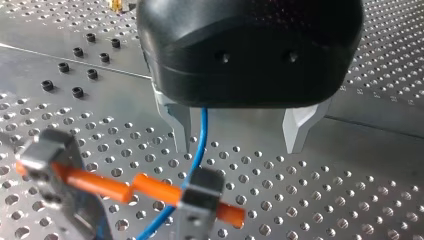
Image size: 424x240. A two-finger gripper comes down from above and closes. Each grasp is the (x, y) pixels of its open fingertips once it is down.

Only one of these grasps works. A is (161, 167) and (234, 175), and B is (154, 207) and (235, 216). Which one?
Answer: A

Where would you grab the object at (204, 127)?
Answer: [[181, 159], [218, 163]]

